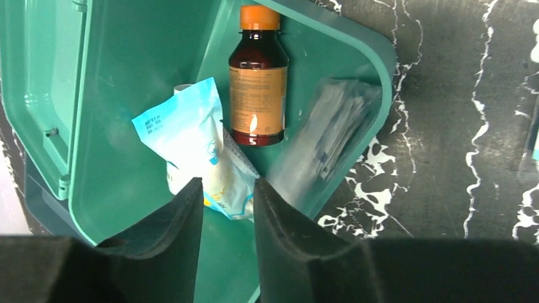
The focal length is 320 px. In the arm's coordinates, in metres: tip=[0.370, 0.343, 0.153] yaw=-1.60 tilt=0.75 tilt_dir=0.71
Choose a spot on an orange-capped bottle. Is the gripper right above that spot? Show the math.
Orange-capped bottle: pixel (259, 59)
Going straight down, the gripper lands at: (310, 120)
Offset right in the picture: about -0.028 m
Offset up in the picture: about 0.049 m
Picture right, in the arm's axes = (cos(yaw), sin(yaw)) = (cos(-1.60), sin(-1.60)) = (-0.029, -1.000)
Picture up, in the arm's axes = (-sin(yaw), cos(yaw)) = (1.000, -0.029)
Move = offset right * picture right + offset up * picture up = -0.028 * (-0.029, -1.000) + 0.049 * (1.000, -0.029) = (0.050, 0.027) m
Target = tip + move = (0.370, 0.343) + (0.050, 0.027) = (0.420, 0.370) m
Distance to move = sqrt(0.050^2 + 0.027^2) = 0.057 m
Lined up (within 0.02 m)? 0.057 >= 0.02, so no
